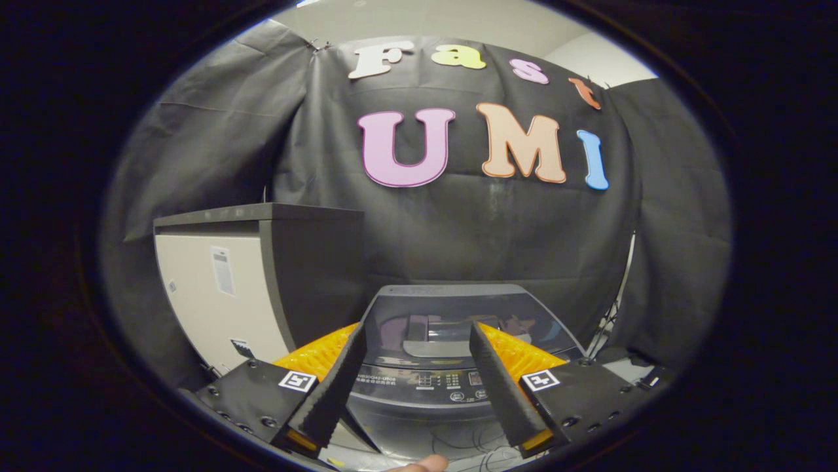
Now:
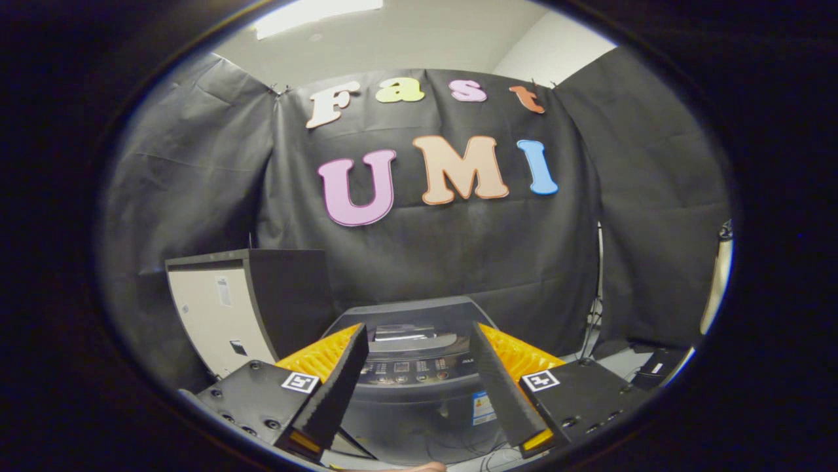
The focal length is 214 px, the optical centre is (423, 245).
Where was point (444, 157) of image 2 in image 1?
[509, 129]
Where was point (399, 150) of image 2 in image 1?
[459, 112]
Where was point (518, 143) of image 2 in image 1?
[578, 132]
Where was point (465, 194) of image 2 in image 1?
[525, 171]
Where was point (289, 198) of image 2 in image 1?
[318, 150]
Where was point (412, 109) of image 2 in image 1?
[473, 76]
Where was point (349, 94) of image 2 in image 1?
[401, 52]
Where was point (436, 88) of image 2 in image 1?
[497, 61]
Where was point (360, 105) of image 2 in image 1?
[413, 62]
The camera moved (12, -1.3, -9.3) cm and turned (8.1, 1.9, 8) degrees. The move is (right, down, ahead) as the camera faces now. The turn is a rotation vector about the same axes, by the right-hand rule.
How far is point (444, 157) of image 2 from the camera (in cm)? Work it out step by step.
In image 1: (509, 129)
Lens distortion: too large to triangulate
Depth by eye ≈ 70.1 cm
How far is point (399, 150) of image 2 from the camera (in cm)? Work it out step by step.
In image 1: (459, 112)
Lens distortion: too large to triangulate
Depth by eye ≈ 71.6 cm
